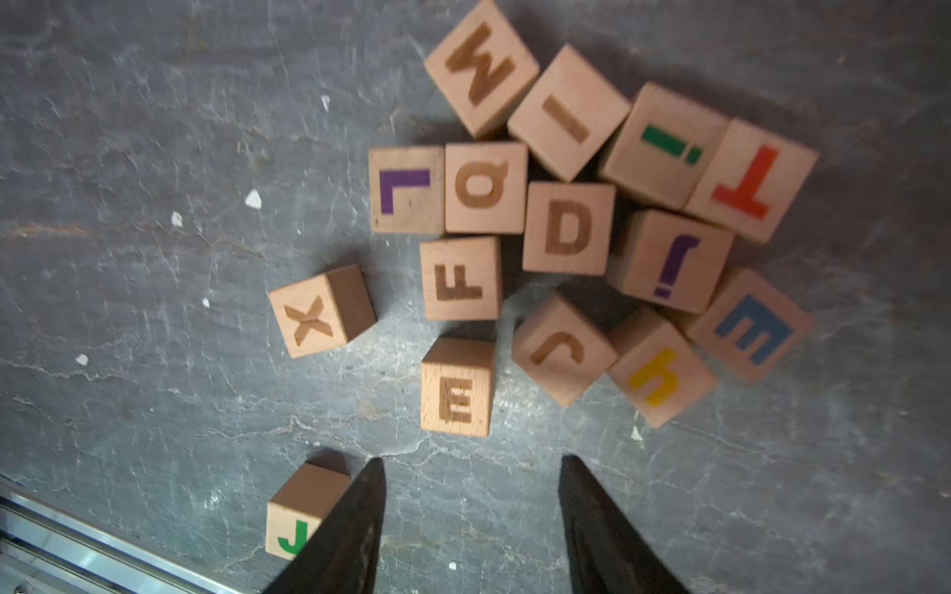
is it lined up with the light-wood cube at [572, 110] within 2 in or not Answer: no
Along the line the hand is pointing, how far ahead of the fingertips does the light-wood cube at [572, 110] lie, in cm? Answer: 6.7
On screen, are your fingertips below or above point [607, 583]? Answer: above
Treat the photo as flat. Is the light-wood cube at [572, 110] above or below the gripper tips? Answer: above
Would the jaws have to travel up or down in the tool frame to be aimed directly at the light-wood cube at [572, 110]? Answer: up
